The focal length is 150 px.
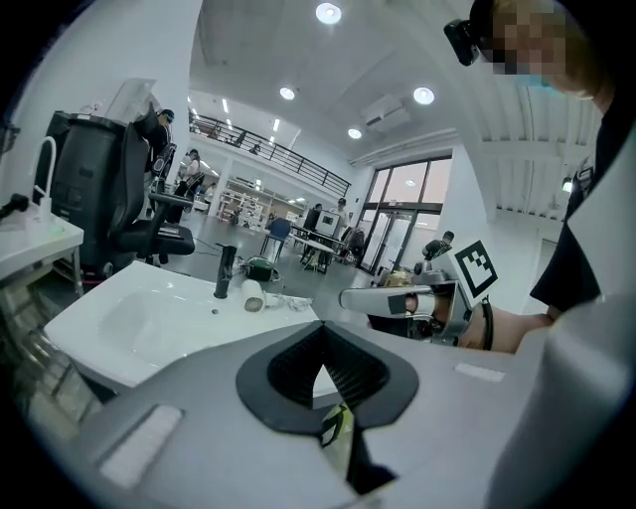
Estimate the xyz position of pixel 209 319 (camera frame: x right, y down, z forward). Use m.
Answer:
(-0.303, 0.194, 0.331)

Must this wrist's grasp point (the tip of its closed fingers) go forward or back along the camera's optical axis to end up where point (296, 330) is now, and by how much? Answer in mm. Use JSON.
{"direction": "back", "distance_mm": 20}

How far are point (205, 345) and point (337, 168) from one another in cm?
678.1

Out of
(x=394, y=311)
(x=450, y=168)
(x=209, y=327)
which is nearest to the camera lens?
(x=394, y=311)

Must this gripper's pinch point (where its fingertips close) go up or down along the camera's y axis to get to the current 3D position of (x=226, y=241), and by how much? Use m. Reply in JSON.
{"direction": "up", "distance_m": 0.202}

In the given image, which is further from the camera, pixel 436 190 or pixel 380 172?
pixel 380 172

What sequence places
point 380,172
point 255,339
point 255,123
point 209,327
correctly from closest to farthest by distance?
point 255,339 < point 209,327 < point 255,123 < point 380,172

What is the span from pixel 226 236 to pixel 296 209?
323.1cm

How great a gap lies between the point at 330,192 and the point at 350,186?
998 mm

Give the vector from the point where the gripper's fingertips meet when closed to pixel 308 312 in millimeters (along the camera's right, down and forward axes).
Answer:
(-54, 193, 439)

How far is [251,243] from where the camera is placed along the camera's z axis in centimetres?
325.3

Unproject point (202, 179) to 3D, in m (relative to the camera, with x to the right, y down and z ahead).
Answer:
(-2.293, -1.343, 2.312)

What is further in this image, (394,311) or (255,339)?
(394,311)

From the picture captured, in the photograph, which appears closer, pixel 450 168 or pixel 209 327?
pixel 209 327

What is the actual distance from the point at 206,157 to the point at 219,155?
1.510ft

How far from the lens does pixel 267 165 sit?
4744 mm

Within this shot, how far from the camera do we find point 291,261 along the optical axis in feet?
10.01

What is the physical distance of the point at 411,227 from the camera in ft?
12.89

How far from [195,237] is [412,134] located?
612.2cm

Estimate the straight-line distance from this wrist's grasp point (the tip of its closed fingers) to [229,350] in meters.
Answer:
0.07

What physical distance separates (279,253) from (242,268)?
1.25 meters

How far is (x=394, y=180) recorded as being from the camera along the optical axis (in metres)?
4.81

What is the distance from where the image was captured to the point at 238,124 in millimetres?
4037

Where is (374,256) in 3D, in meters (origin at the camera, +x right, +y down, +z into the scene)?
(1.760, 0.276, 4.758)

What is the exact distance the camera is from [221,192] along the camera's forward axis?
437.7 centimetres

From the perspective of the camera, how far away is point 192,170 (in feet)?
6.70

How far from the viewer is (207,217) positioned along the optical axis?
4008mm
